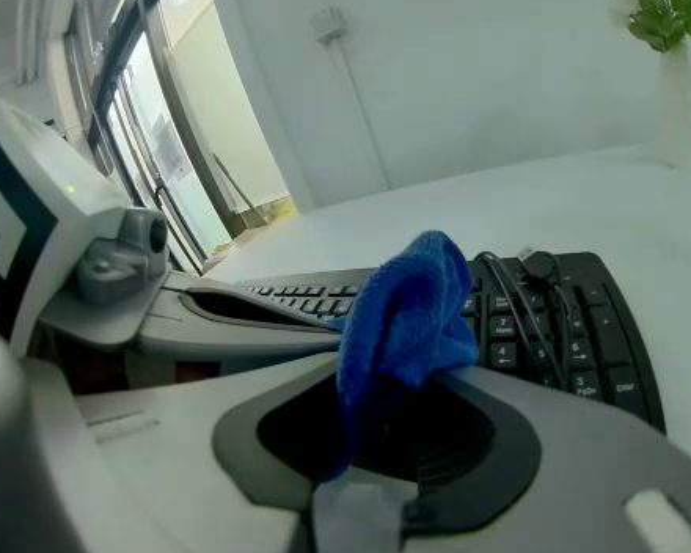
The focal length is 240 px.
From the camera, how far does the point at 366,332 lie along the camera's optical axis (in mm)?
77

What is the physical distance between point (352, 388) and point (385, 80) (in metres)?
0.696

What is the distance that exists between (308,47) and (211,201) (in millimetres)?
1324

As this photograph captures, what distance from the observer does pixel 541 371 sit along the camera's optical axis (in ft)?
0.300

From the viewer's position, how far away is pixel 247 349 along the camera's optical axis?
9.6 cm

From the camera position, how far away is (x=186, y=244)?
212.8cm

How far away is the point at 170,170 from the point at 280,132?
61.86 inches

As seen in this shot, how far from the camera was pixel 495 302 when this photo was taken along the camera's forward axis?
13.2 cm

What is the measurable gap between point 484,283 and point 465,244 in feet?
0.362

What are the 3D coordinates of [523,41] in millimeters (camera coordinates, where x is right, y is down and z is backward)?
(392, -527, -281)

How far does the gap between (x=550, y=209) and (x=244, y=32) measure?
0.979 m

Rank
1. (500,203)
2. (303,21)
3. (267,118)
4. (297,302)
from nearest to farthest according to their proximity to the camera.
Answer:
(297,302), (500,203), (303,21), (267,118)

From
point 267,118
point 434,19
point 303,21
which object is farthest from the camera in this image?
point 267,118

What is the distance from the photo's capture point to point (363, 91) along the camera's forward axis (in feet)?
1.753

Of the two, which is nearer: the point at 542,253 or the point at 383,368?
the point at 383,368

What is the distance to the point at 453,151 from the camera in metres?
0.536

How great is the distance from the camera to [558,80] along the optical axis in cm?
29.7

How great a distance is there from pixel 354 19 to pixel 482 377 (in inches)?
30.83

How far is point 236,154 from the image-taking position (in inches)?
50.75

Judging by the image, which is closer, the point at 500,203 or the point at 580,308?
the point at 580,308

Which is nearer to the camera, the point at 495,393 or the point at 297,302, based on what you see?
the point at 495,393

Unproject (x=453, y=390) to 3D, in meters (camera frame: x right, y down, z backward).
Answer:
(0.034, 0.039, -0.072)

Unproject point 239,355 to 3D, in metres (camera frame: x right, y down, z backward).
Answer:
(-0.043, 0.033, -0.095)
